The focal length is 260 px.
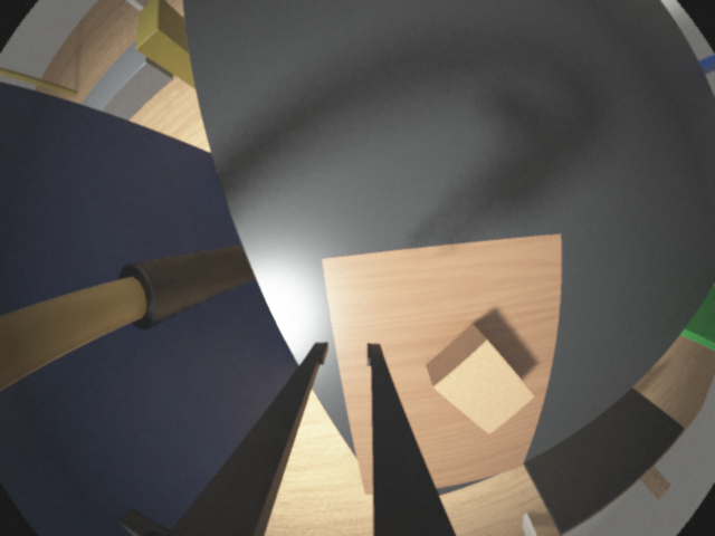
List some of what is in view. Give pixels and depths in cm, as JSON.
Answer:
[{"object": "box", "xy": [478, 380], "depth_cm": 20.5}]

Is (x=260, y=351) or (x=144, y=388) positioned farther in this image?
(x=260, y=351)

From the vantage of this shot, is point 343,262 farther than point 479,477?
No

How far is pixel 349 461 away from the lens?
1.082 metres

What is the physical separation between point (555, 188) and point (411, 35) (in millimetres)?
230

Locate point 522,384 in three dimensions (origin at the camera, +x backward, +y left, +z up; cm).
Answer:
(-20.3, -16.4, -11.6)

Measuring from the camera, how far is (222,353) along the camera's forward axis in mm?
572

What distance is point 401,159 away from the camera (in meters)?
0.223

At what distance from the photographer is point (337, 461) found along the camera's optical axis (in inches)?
42.78

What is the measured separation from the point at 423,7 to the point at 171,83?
4.560ft

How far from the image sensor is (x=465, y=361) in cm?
20.3

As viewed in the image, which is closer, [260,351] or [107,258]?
[107,258]

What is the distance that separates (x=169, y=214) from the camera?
21.23 inches

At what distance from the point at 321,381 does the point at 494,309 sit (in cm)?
19.8

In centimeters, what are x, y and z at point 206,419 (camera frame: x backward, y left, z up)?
(-41.7, 31.9, -31.9)

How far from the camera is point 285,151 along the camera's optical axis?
0.228 metres

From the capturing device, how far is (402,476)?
50mm

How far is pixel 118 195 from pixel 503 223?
686 mm
